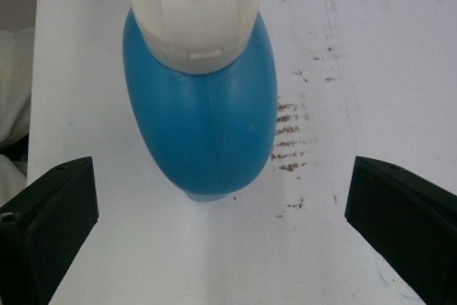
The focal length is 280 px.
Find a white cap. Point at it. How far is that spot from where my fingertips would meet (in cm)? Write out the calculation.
Where the fingertips would meet: pixel (216, 168), depth ≈ 11.2 cm
White cap: pixel (196, 31), depth ≈ 6.4 cm
Forward = object depth - fingertip depth = 6.4 - 11.2 = -4.8 cm
Right of the fingertips ≈ -0.9 cm
Down from the fingertips ≈ -3.4 cm
Straight-line distance = √(forward² + right² + down²) = √((-4.8)² + (-0.9)² + (-3.4)²) = 6.0 cm
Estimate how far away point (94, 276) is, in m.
0.235
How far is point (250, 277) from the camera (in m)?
0.231
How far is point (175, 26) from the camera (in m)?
0.064
